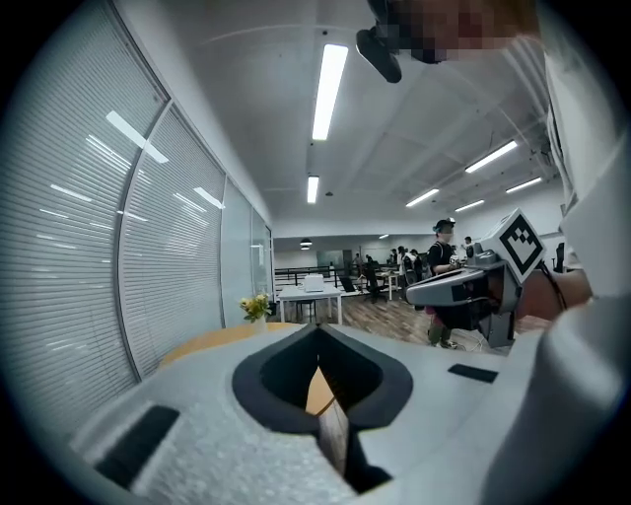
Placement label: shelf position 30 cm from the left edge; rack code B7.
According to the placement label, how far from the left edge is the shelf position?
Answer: 30 cm
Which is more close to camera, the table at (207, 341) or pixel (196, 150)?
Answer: The table at (207, 341)
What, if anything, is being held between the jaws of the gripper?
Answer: Nothing appears to be held
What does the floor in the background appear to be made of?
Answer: The floor appears to be made of wood or wood-effect planks.
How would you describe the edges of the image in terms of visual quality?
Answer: The edges are darkened and curved, as is typical of a fisheye lens.
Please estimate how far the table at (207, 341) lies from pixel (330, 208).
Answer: 4.65 meters
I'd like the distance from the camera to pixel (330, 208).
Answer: 4.78 meters
